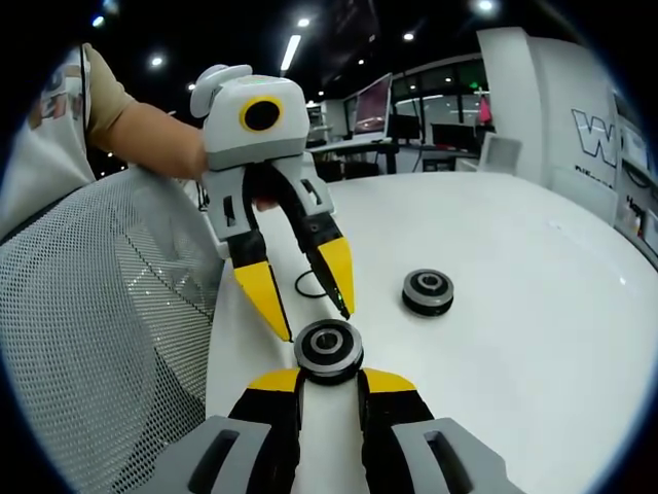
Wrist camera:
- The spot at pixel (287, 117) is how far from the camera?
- 0.124 meters, roughly.
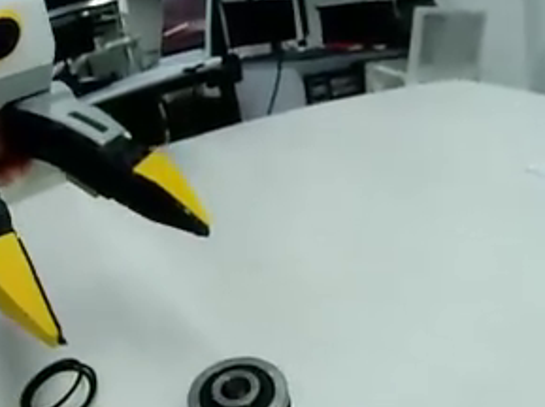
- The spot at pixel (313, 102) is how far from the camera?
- 2.113 meters, roughly.
